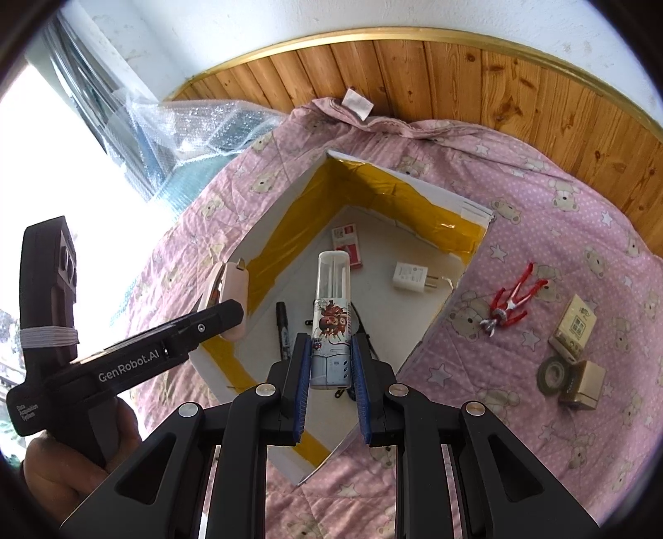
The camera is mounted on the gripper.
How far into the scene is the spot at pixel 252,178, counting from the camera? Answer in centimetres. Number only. 50
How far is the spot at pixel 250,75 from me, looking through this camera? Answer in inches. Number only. 20
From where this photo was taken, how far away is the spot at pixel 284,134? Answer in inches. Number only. 19
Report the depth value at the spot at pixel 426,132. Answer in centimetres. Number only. 38
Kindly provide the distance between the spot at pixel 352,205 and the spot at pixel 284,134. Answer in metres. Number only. 0.25
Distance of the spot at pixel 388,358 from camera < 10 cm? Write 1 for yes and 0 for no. 0
